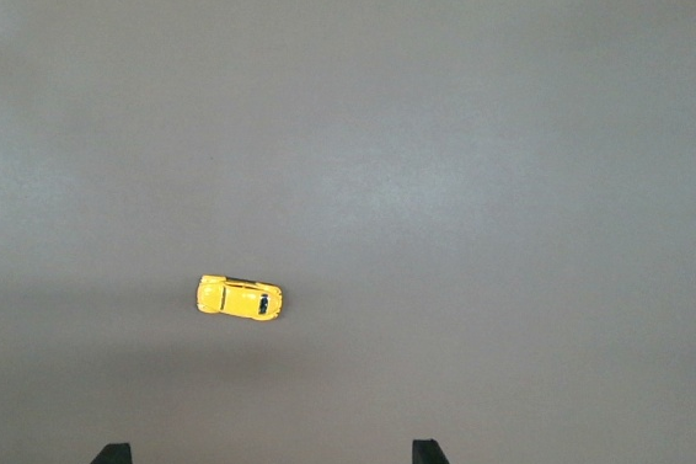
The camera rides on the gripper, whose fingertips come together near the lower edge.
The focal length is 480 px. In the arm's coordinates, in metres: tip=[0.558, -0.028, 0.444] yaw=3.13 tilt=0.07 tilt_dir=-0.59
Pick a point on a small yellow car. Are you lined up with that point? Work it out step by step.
Small yellow car: at (233, 297)
Where the gripper would land: (313, 294)
Gap right in the image ≈ -0.094 m
Gap up in the image ≈ 0.003 m
Image right, in the arm's axes = (cos(yaw), sin(yaw)) = (cos(3.13), sin(3.13)) = (-1.000, 0.012)
Image up, in the arm's axes = (-sin(yaw), cos(yaw)) = (-0.012, -1.000)
Move = gap right * image right + gap up * image up = -0.094 * (-1.000, 0.012) + 0.003 * (-0.012, -1.000) = (0.094, -0.004) m
New position = tip + move = (0.558, -0.028) + (0.094, -0.004) = (0.652, -0.032) m
Length of the move = sqrt(0.094^2 + (-0.004)^2) = 0.094 m
Lined up (within 0.02 m)? 0.094 >= 0.02, so no
